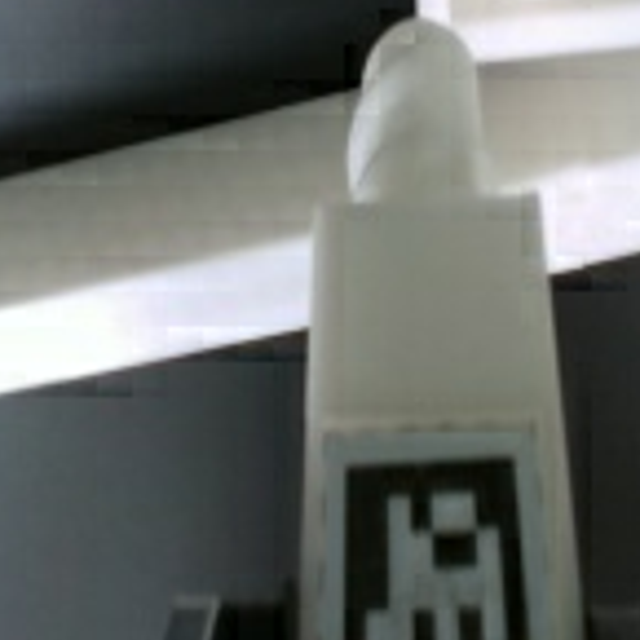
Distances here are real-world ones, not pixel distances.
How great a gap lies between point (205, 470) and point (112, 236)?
10.1 centimetres

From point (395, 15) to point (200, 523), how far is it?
167 millimetres

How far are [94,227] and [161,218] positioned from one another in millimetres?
19

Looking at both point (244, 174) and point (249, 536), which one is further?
point (249, 536)

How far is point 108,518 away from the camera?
0.305 m

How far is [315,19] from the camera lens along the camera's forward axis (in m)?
0.186

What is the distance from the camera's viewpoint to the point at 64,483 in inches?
11.55

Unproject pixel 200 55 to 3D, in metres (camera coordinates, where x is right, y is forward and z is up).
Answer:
(-0.032, 0.193, 0.041)

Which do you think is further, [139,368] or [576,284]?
[139,368]

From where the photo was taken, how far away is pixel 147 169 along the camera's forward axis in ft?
0.663

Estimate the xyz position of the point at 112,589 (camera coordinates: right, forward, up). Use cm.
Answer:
(-9.4, 33.3, -6.9)

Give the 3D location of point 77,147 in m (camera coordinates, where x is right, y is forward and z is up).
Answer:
(-0.070, 0.211, 0.028)

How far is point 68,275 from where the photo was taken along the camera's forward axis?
0.195 m

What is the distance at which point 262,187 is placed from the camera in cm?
18.9

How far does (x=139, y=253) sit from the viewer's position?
0.628 ft

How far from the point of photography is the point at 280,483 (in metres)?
0.287

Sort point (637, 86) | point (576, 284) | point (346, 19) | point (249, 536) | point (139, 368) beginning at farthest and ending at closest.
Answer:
point (249, 536) > point (139, 368) > point (576, 284) > point (346, 19) > point (637, 86)

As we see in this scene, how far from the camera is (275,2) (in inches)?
7.26

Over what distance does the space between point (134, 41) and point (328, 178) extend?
5.7 centimetres

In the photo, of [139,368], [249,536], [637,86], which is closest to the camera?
[637,86]

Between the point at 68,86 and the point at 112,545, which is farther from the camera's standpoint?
the point at 112,545

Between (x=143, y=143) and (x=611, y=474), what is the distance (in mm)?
190

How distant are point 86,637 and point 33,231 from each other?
0.605 feet
